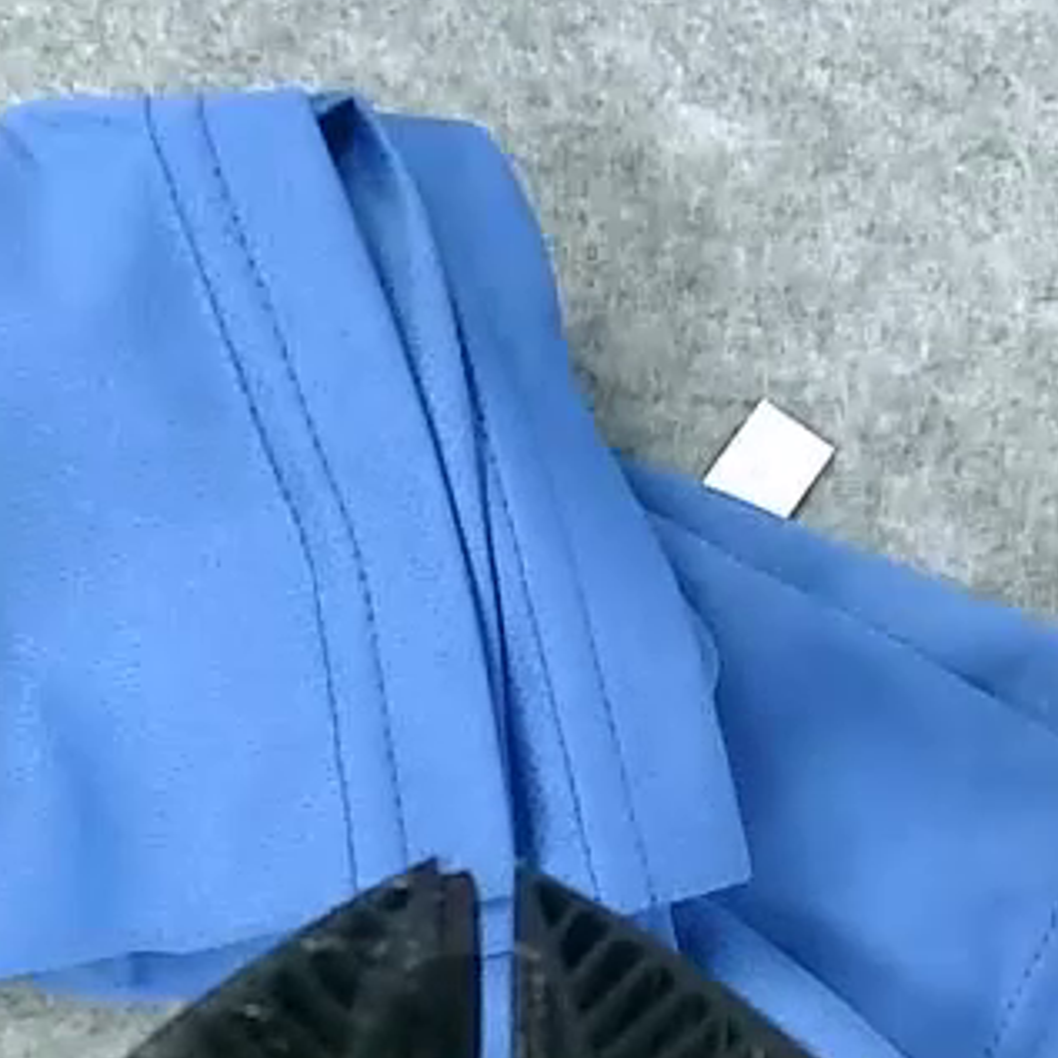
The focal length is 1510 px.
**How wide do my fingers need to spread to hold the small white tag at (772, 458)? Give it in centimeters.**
1.5 cm

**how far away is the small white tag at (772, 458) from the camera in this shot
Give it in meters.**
0.233 m

